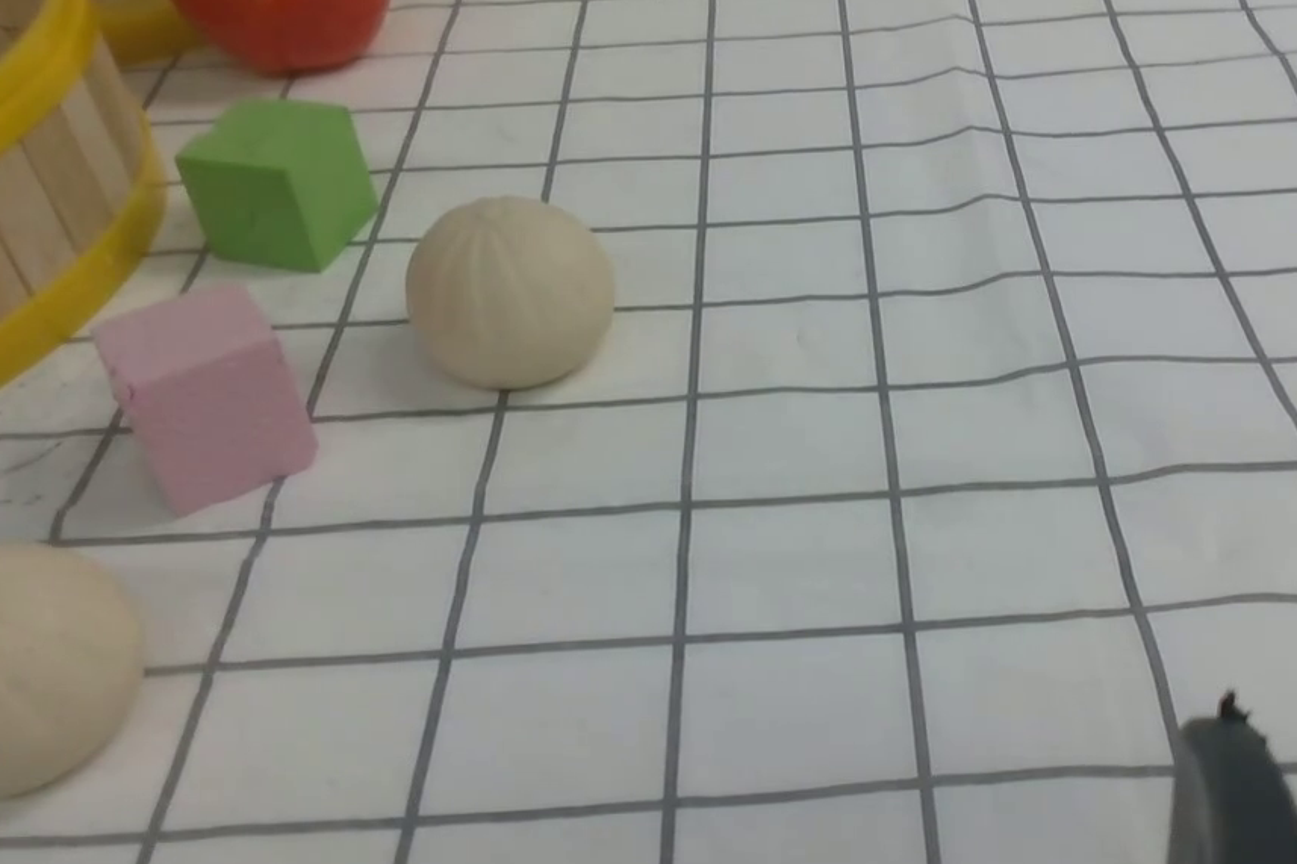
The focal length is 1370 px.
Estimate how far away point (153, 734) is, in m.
0.274
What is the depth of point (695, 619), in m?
0.290
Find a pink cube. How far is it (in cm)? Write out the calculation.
Location: (189, 351)
Endpoints: (169, 301), (248, 491)
Size in the image = sqrt((248 - 169)^2 + (491 - 301)^2) = 206 px
Real size ≈ 4.6 cm
Distance from the camera = focal length * real size / size in the image = 1370 * 4.6 / 206 = 30.6 cm
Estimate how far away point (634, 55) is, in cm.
48.2
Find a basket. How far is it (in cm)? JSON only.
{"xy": [0, 188], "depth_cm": 34.6}
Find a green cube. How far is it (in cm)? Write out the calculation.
Location: (277, 177)
Endpoints: (250, 100), (309, 271)
Size in the image = sqrt((309 - 250)^2 + (271 - 100)^2) = 181 px
Real size ≈ 5.2 cm
Distance from the camera = focal length * real size / size in the image = 1370 * 5.2 / 181 = 39.4 cm
